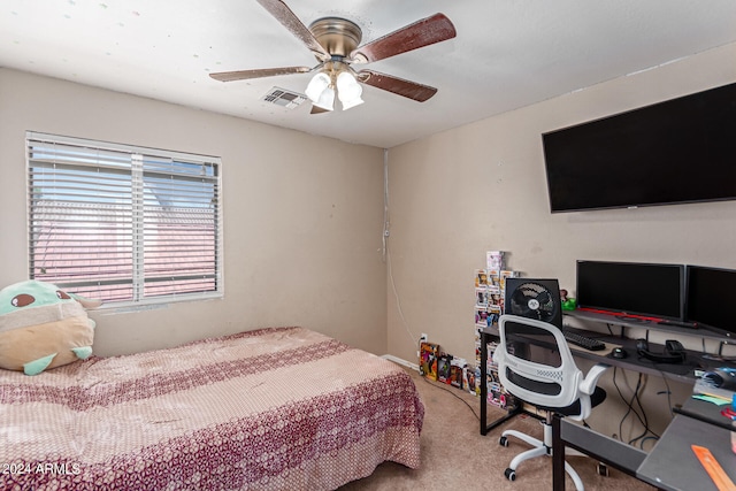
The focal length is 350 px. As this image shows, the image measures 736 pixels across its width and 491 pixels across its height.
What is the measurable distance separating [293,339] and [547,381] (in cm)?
185

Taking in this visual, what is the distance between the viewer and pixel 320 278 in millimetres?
3617

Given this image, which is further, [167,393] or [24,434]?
[167,393]

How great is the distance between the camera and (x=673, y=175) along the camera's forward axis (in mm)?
2006

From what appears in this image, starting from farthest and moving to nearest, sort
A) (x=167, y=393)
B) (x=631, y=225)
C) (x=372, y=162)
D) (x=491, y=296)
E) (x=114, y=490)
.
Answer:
1. (x=372, y=162)
2. (x=491, y=296)
3. (x=631, y=225)
4. (x=167, y=393)
5. (x=114, y=490)

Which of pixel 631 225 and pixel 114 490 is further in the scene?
pixel 631 225

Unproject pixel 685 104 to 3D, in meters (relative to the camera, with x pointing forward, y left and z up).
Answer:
(1.88, -1.72, 0.77)

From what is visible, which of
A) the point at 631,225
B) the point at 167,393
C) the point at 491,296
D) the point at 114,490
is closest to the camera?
the point at 114,490

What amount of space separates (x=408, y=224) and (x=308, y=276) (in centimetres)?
123

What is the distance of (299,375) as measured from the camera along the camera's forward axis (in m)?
2.11

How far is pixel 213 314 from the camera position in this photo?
2.95 metres

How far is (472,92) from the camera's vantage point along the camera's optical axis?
8.33ft

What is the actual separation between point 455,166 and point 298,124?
60.9 inches

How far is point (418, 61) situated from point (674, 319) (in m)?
2.11

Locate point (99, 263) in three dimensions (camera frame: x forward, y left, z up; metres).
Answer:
(2.49, 1.92, -0.13)

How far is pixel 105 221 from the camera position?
8.21 feet

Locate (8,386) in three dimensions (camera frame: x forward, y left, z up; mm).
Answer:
(1683, 1741, -685)

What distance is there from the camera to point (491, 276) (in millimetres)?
2998

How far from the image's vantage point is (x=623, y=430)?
2312 millimetres

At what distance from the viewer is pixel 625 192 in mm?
2205

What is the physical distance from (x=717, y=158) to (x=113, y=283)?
385 centimetres

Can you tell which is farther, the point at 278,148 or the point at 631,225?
the point at 278,148

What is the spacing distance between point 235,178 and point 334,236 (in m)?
1.15
